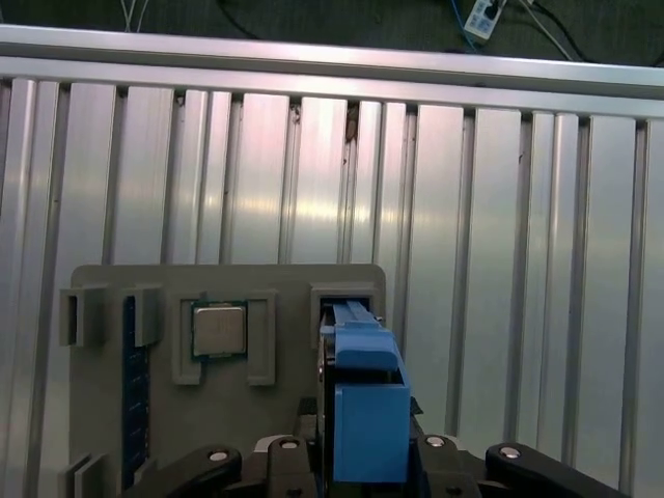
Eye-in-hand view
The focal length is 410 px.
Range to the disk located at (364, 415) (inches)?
4.5
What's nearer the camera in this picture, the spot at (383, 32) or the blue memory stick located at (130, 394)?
blue memory stick located at (130, 394)
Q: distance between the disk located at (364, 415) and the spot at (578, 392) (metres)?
0.231
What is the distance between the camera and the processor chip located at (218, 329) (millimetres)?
259
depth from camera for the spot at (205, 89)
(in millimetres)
285
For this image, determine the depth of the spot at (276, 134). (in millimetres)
282
